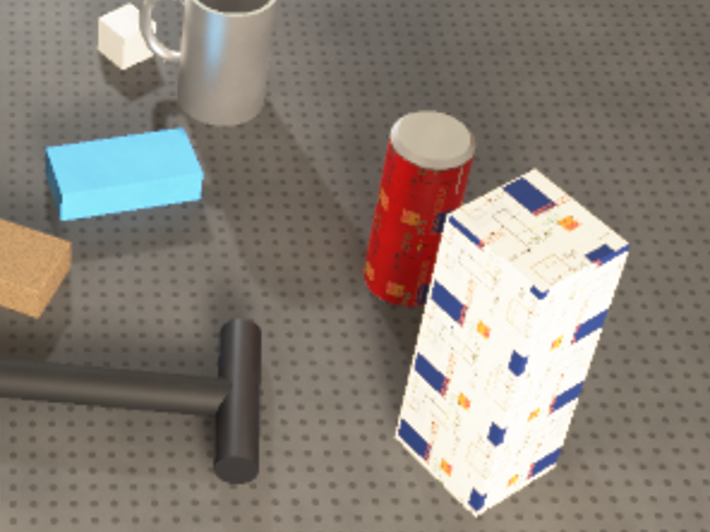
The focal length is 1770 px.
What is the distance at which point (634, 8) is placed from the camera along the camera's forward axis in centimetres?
146.3

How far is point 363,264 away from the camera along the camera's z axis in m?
1.221

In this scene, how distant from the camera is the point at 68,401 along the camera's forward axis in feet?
3.572

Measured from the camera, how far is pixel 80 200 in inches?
47.36

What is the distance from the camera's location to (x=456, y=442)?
1.069m

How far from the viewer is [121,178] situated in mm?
1211

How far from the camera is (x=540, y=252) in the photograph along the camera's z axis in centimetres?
97.0

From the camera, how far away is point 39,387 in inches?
42.58
